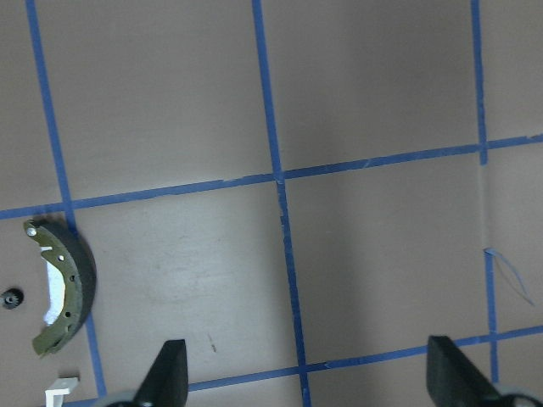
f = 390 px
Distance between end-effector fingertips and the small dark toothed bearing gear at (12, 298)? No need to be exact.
17 inches
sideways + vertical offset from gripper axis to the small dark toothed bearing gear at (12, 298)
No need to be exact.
left 12 inches, down 3 inches
